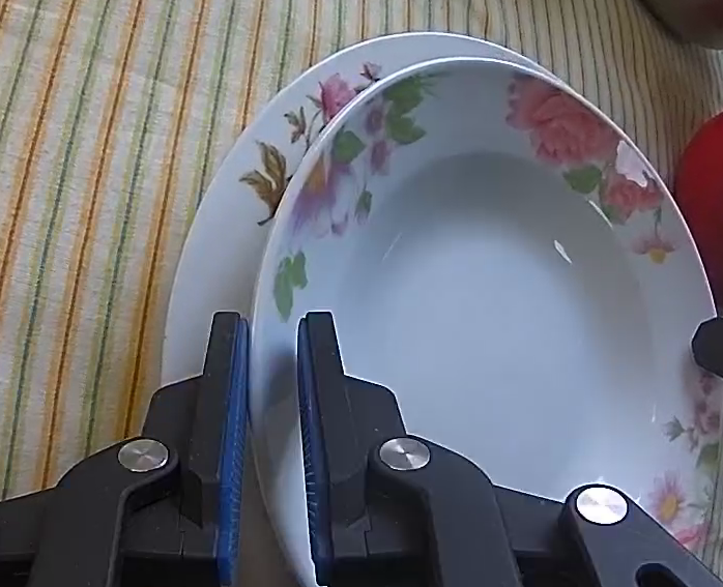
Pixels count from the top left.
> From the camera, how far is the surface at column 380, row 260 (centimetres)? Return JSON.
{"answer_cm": 17.1}
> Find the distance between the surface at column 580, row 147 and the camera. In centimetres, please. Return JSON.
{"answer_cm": 20.3}
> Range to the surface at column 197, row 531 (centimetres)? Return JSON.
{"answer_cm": 7.4}
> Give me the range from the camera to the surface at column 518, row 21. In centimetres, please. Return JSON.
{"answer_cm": 23.7}
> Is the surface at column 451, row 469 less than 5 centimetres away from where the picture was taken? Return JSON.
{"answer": false}
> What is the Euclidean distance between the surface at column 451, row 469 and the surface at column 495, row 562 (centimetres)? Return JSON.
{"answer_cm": 1.8}
